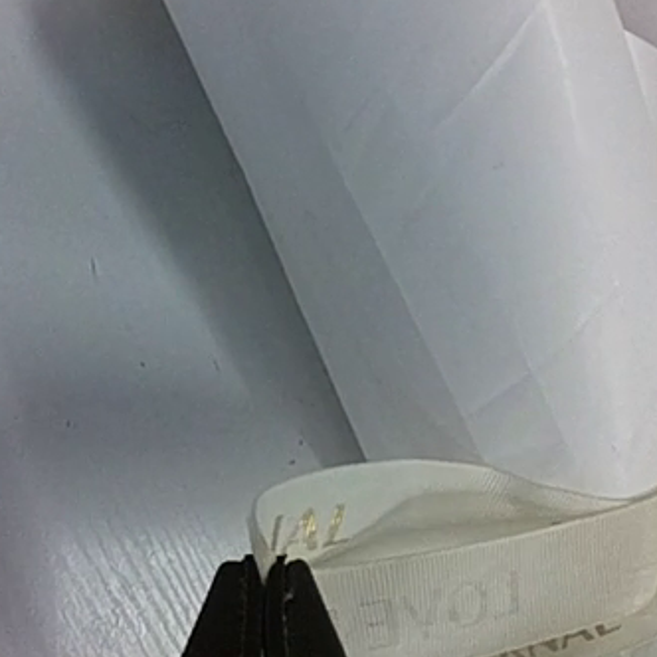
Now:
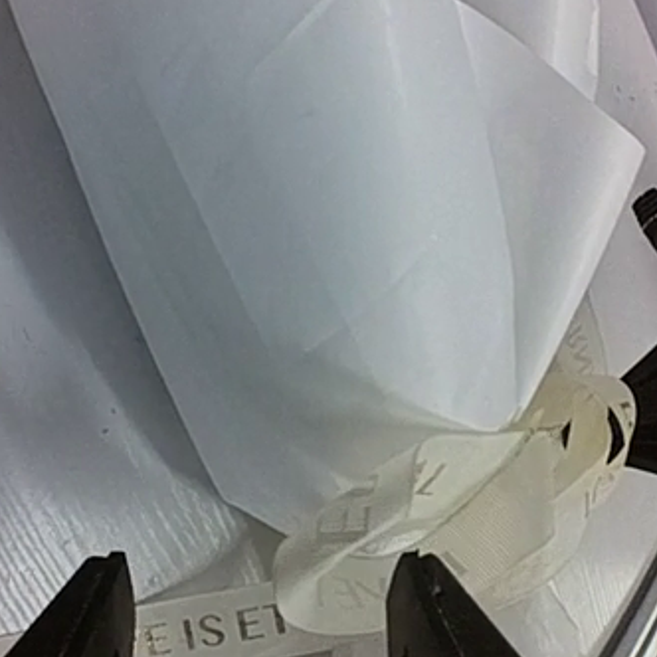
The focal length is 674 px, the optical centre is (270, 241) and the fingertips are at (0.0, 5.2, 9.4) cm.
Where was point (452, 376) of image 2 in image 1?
[630, 418]
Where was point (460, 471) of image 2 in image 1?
[632, 508]
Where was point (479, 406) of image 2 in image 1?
[656, 445]
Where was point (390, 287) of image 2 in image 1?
[574, 334]
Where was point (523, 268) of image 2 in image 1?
out of view
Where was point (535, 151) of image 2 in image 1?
out of view
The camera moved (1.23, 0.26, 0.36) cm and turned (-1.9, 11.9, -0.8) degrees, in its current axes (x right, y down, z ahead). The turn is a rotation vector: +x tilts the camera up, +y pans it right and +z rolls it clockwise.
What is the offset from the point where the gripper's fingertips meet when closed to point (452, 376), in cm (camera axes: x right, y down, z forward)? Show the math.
Same point in image 1: (630, 418)
Lens distortion: too large to triangulate
Depth ≈ 13.2 cm
Right of the camera ≈ 3.7 cm
Down from the camera ≈ 2.8 cm
From the fingertips = (right, down, depth) − fingertips = (3.7, 2.8, 13.2) − (0.0, 5.2, 9.4) = (3.7, -2.4, 3.8) cm
Between the fingers? no
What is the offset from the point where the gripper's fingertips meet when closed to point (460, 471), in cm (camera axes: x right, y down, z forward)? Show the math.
Same point in image 1: (632, 508)
Lens distortion: too large to triangulate
Depth ≈ 14.8 cm
Right of the camera ≈ 4.5 cm
Down from the camera ≈ 5.4 cm
From the fingertips = (right, down, depth) − fingertips = (4.5, 5.4, 14.8) − (0.0, 5.2, 9.4) = (4.5, 0.2, 5.4) cm
Between the fingers? no
